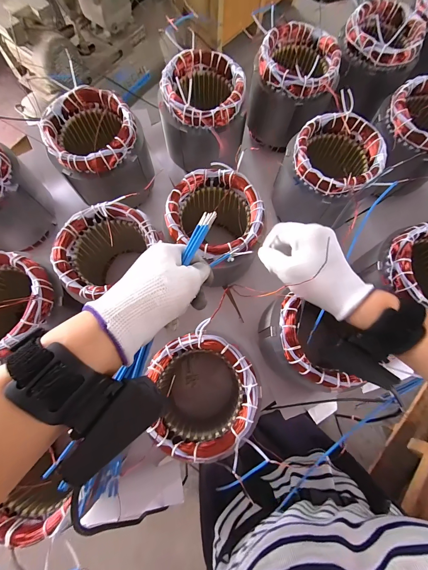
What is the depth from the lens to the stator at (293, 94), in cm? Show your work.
Edges: (311, 24), (266, 147)
Real size parallel to the image plane ~ 25.6 cm
Apparent size = sqrt((311 - 266)**2 + (147 - 24)**2) = 131 px
Focal length ~ 260 px
Depth = focal length * real size / apparent size = 260 * 25.6 / 131 = 50.8 cm
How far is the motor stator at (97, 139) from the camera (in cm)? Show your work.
Edges: (88, 85), (89, 206)
Real size parallel to the image plane ~ 21.5 cm
Apparent size = sqrt((89 - 88)**2 + (206 - 85)**2) = 121 px
Depth = focal length * real size / apparent size = 260 * 21.5 / 121 = 46.2 cm
